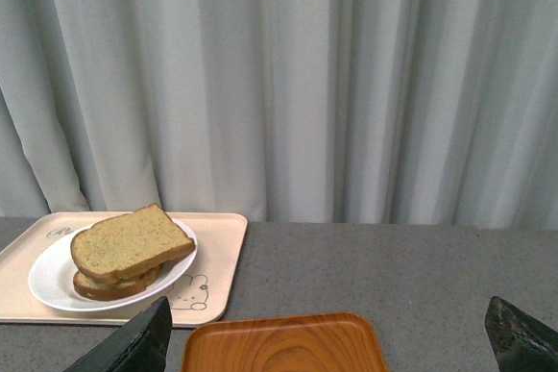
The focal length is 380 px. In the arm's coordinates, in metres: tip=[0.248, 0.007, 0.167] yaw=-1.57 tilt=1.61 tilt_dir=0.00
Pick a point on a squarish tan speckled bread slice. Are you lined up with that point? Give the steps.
Squarish tan speckled bread slice: at (121, 246)
Where the gripper would land if it went straight down: below the picture
Error right in the picture: about -0.230 m
Error up in the picture: about 0.340 m
Picture right, in the arm's axes = (cos(yaw), sin(yaw)) = (cos(-1.57), sin(-1.57)) = (0.001, -1.000)
Picture up, in the arm's axes = (-sin(yaw), cos(yaw)) = (1.000, 0.001)
Move = error right * picture right + error up * picture up = -0.230 * (0.001, -1.000) + 0.340 * (1.000, 0.001) = (0.340, 0.230) m
Target = tip + move = (0.248, 0.007) + (0.340, 0.230) = (0.588, 0.237) m
Length of the move = sqrt(0.340^2 + 0.230^2) = 0.410 m
Lined up (within 0.02 m)? 0.410 >= 0.02, so no
